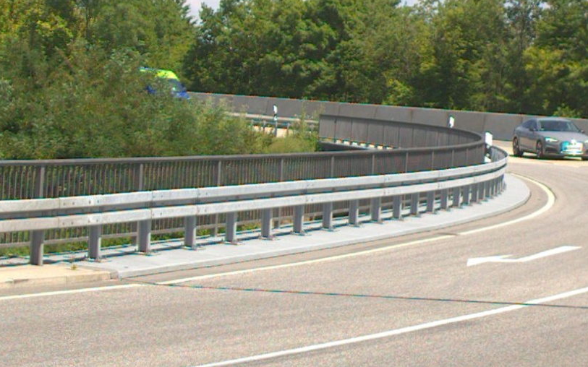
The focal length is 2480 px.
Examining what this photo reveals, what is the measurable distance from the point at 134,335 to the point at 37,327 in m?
0.90

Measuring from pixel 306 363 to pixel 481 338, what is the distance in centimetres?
263

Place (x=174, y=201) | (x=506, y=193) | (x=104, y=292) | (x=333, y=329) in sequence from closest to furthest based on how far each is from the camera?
1. (x=333, y=329)
2. (x=104, y=292)
3. (x=174, y=201)
4. (x=506, y=193)

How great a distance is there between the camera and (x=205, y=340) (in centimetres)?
1878

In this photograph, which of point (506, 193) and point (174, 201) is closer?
point (174, 201)

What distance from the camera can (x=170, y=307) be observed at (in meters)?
21.5

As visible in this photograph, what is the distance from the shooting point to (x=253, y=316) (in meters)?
21.0

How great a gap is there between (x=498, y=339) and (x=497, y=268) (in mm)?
8853

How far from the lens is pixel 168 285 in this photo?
24224 mm

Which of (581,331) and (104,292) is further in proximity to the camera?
(104,292)

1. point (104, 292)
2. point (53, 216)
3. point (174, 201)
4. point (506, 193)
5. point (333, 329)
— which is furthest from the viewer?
point (506, 193)

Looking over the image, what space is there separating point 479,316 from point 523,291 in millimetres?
3173

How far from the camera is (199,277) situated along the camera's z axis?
25.3 m

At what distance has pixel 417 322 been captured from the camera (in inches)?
825

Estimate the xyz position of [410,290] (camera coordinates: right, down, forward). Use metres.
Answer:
(1.16, 1.06, 24.66)

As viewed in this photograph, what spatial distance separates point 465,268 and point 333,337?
9210 mm

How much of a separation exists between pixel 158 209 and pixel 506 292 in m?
4.15

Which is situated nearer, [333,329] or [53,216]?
[333,329]

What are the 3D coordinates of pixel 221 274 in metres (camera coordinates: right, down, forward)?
(-0.77, 0.96, 26.30)

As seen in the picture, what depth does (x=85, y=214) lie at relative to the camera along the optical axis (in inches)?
984

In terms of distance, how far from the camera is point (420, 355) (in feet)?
59.2

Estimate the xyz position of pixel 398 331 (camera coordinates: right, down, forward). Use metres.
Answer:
(0.84, 1.19, 19.99)

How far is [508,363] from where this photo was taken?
17484 millimetres
